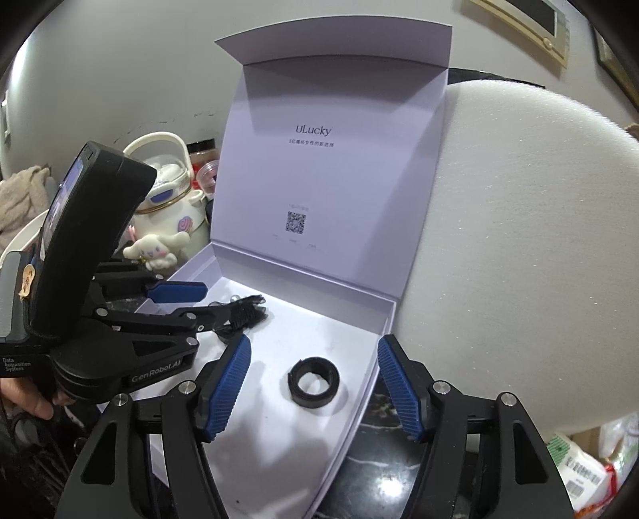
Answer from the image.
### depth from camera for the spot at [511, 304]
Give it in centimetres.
9.6

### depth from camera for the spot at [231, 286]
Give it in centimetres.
29.9

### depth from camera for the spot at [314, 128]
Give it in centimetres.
19.8

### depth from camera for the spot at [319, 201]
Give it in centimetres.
21.4

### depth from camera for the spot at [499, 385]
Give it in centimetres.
10.8

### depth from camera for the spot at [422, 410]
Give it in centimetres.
6.6

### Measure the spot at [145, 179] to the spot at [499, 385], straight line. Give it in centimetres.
20.6

